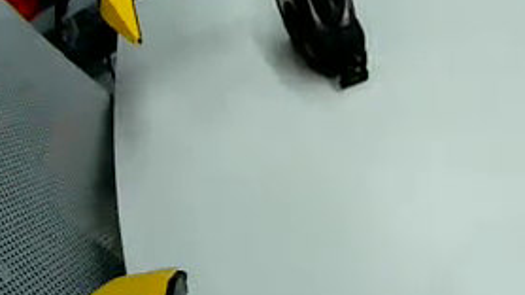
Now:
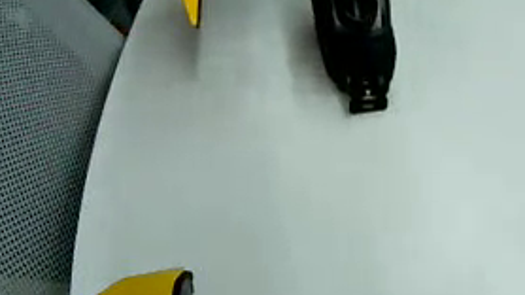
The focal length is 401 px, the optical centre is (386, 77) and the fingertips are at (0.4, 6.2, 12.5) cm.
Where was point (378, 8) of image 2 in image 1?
[345, 2]
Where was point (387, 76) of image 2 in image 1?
[362, 54]
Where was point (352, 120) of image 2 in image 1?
[343, 93]
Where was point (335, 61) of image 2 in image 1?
[317, 52]
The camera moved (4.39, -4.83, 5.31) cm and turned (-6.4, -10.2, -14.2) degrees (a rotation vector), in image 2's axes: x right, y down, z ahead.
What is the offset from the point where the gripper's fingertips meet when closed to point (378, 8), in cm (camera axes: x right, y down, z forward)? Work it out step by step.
In image 1: (345, 2)
Lens distortion: small
With the camera's turn undone = (345, 2) rotated by (6.4, 10.2, 14.2) degrees = (442, -45)
Shift in x = 442 − 378 = 64 px
Pixels from centre = 442 − 386 = 56 px
Depth = (focal length × move right − pixels from centre × move ahead) / shift = (401 × 4.39 − 56 × 5.31) / 64 = (1760.39 − 297.36) / 64 = 1463.03 / 64 = 22.9 cm
Right of the camera = (x − centre x) × depth / focal length = (378 − 386) × 22.9 / 401 = -0.5 cm
Down from the camera = (y − centre y) × depth / focal length = (8 − 77) × 22.9 / 401 = -3.9 cm
Offset = (right, down, depth) − fingertips = (-0.5, -3.9, 22.9) − (0.4, 6.2, 12.5) = (-0.9, -10.1, 10.4) cm
Would closing now pinch that exact spot? no
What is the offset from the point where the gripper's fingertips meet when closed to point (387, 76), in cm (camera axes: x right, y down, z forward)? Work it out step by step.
In image 1: (362, 54)
Lens distortion: small
With the camera's turn undone = (362, 54) rotated by (6.4, 10.2, 14.2) degrees = (445, 12)
Shift in y = 12 − 76 = -64 px
Pixels from centre = 12 − 77 = -65 px
Depth = (focal length × move down − pixels from centre × move ahead) / shift = (401 × (-4.83) − (-65) × 5.31) / (-64) = (-1936.83 − (-345.15)) / (-64) = -1591.68 / (-64) = 24.9 cm
Right of the camera = (x − centre x) × depth / focal length = (387 − 386) × 24.9 / 401 = 0.1 cm
Down from the camera = (y − centre y) × depth / focal length = (76 − 77) × 24.9 / 401 = -0.1 cm
Offset = (right, down, depth) − fingertips = (0.1, -0.1, 24.9) − (0.4, 6.2, 12.5) = (-0.3, -6.3, 12.4) cm
Would closing now pinch that exact spot? no
